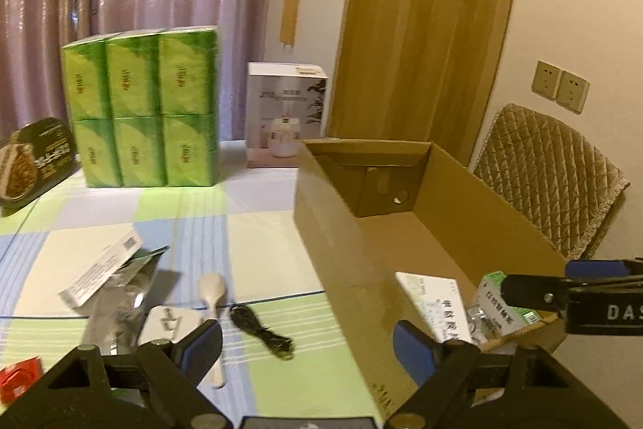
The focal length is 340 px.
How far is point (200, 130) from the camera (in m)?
0.49
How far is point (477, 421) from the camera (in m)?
0.06
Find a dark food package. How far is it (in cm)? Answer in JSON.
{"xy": [28, 162], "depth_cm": 43.7}
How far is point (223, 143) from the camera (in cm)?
69.7
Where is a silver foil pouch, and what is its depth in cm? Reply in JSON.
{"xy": [119, 299], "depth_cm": 27.6}
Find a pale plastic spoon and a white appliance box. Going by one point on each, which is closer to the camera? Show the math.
Pale plastic spoon: at (211, 308), depth ≈ 34.4 cm
White appliance box: at (286, 114), depth ≈ 56.5 cm
Depths: 34.4 < 56.5
Answer: pale plastic spoon
